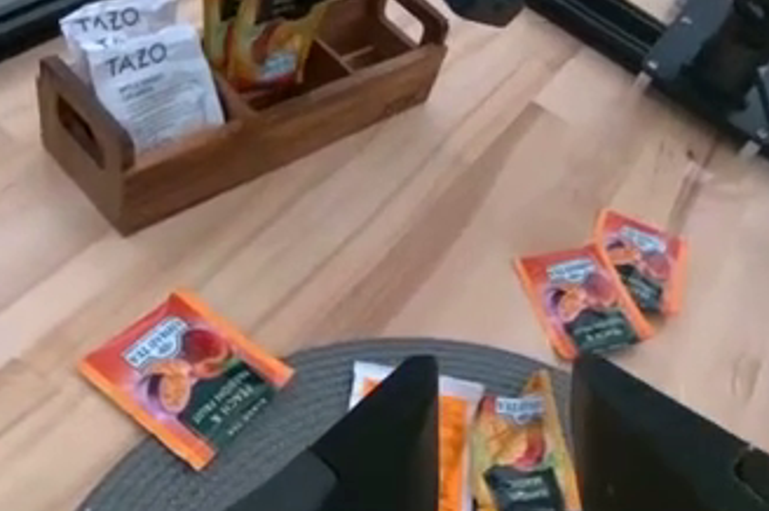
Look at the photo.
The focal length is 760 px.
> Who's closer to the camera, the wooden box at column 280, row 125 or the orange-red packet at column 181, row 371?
the orange-red packet
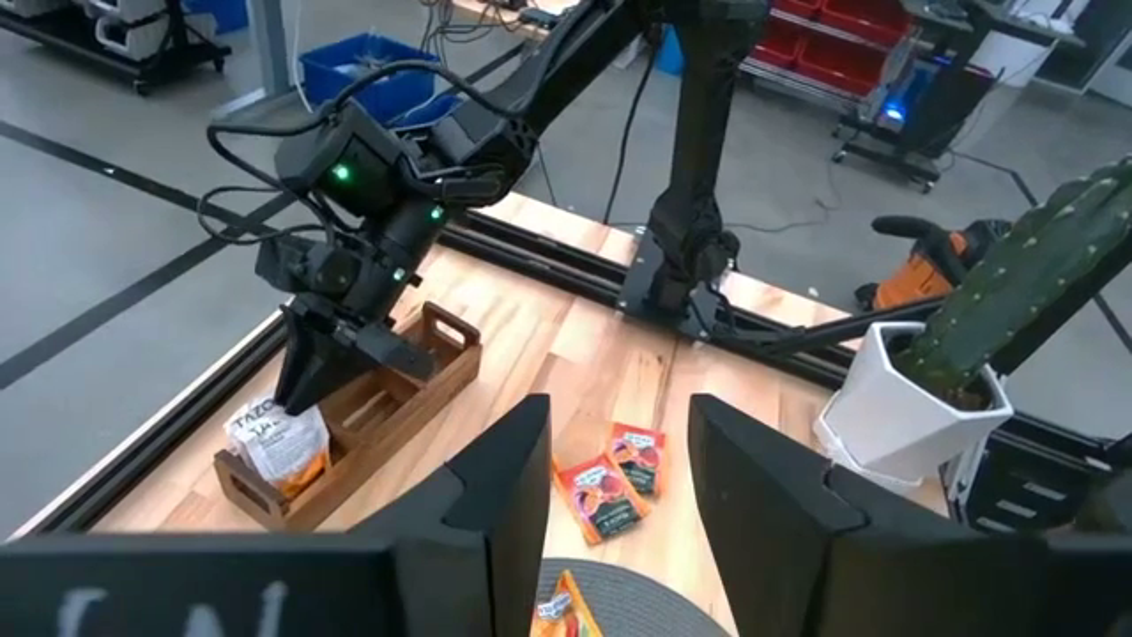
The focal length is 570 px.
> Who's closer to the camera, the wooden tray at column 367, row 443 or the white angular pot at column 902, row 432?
the wooden tray
